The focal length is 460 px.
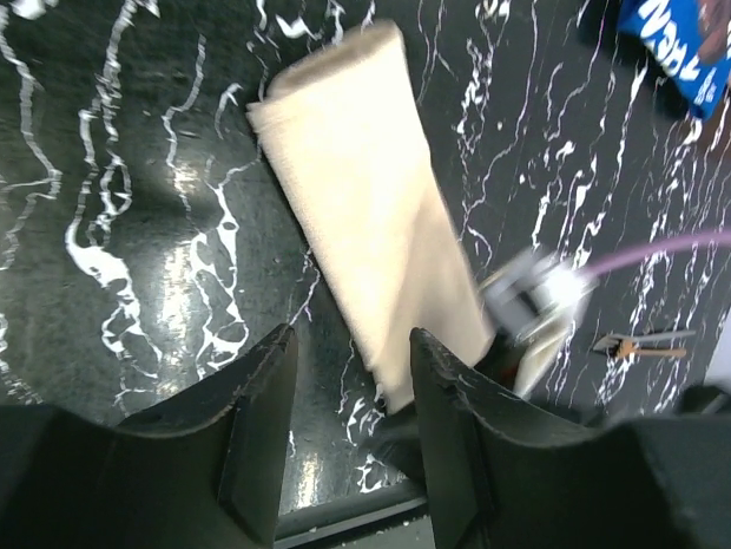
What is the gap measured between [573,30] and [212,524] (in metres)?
0.393

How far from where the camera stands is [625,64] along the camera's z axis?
0.383m

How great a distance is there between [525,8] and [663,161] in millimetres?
247

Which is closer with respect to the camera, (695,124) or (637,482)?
(637,482)

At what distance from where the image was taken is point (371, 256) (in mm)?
287

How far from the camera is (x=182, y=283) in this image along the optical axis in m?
0.240

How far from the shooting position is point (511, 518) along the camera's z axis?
0.197 feet

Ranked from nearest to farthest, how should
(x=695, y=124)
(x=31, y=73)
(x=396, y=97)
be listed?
(x=31, y=73) < (x=396, y=97) < (x=695, y=124)

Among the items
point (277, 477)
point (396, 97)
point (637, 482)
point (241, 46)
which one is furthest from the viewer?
point (396, 97)

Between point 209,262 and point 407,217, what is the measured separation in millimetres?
123

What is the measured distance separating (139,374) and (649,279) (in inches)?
20.06

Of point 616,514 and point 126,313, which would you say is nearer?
point 616,514

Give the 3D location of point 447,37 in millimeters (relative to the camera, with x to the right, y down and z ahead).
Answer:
(51, -147, 284)

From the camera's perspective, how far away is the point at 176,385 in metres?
0.253

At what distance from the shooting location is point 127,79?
0.203 metres

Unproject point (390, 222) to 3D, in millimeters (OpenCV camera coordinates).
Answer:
(16, -32, 286)

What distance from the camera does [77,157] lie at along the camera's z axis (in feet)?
0.658

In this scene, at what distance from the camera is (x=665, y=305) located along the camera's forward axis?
0.544 metres

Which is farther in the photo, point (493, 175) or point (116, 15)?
point (493, 175)

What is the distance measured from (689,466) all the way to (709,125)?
0.592 metres

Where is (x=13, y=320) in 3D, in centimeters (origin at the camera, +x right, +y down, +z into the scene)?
(-15.9, 2.1, 20.4)

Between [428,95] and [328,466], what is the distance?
263 millimetres

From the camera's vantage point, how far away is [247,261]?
0.255 m
